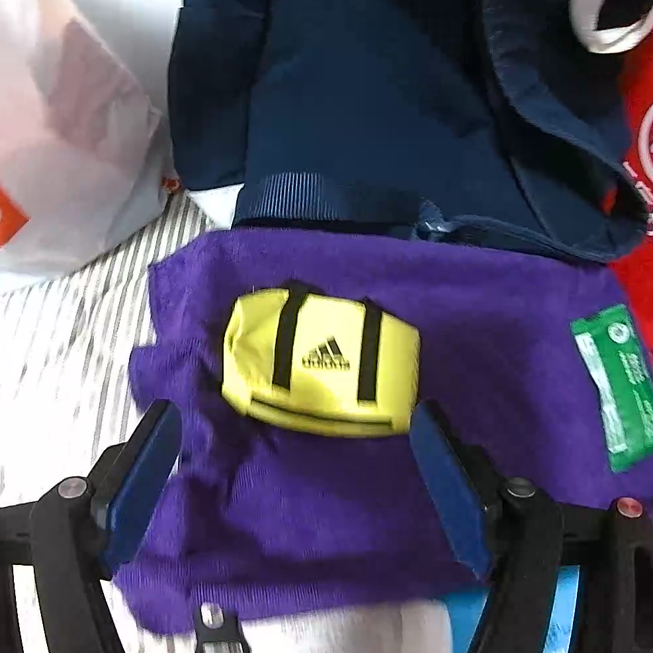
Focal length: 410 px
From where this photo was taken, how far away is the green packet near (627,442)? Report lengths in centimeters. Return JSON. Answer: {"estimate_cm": 20.6}
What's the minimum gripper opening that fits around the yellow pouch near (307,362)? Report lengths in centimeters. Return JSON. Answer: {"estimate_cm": 10.5}
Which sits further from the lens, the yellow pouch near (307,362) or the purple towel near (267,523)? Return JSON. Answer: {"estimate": "yellow pouch"}
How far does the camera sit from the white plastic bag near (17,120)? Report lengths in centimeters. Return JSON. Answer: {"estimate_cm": 14.6}
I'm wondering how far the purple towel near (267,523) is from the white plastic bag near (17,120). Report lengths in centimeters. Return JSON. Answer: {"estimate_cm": 23.3}
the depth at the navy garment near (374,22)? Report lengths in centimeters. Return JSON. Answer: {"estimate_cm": 22.2}
